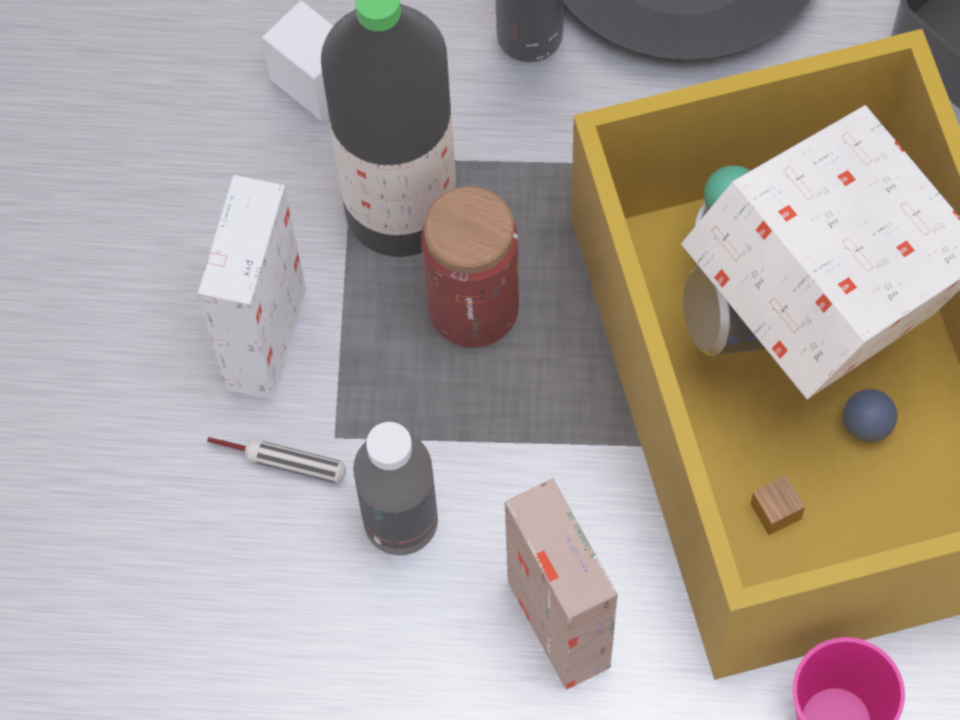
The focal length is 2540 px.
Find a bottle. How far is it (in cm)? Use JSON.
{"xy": [389, 121], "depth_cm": 174.8}
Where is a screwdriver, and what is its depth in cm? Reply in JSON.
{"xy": [289, 459], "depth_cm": 187.4}
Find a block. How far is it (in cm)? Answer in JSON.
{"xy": [299, 56], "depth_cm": 194.4}
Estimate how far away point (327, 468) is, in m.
1.871
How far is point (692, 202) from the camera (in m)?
1.962
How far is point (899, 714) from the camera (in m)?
1.722
